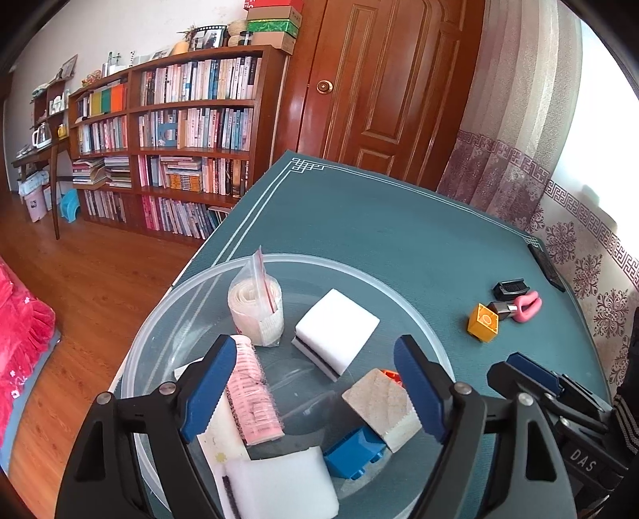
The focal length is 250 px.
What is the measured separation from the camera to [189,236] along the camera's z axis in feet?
4.369

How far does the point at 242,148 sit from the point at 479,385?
1178mm

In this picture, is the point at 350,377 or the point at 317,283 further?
the point at 317,283

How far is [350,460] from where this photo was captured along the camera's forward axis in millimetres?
103

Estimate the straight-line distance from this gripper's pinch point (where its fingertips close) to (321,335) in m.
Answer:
0.035

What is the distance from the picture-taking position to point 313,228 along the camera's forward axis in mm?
312

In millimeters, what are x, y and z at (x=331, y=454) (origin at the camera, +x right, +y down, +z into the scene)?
(9, 98, 106)

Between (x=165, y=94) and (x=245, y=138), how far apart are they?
54.7cm

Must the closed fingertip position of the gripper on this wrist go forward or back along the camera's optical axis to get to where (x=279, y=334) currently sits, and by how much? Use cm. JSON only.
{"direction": "forward", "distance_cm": 4.6}

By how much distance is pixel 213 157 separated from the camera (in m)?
1.027

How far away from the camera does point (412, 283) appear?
0.268 metres

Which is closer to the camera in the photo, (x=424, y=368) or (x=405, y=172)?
(x=424, y=368)

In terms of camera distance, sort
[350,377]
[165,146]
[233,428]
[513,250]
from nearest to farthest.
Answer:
[233,428]
[350,377]
[513,250]
[165,146]

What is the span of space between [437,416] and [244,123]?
1.169 m

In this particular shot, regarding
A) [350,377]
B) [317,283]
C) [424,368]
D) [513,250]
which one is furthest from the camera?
[513,250]

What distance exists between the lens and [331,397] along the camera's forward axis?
158 millimetres

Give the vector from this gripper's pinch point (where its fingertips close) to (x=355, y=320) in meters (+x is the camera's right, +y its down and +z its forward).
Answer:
(0.030, 0.001, 0.049)

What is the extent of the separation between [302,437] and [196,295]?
0.418 feet

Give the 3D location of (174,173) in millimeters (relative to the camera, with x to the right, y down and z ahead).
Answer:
(-761, -539, 1096)

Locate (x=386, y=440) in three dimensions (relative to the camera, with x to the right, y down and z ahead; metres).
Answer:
(0.039, 0.091, 0.107)

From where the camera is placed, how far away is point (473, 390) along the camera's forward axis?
0.066 meters

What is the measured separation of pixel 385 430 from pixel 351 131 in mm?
1177

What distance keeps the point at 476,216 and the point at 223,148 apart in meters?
1.073

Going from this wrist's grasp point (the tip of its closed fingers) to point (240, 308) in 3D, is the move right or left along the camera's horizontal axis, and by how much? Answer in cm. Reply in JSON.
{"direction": "left", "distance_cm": 4.8}

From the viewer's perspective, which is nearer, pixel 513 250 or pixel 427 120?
pixel 513 250

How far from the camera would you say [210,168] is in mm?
1068

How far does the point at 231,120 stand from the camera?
911 mm
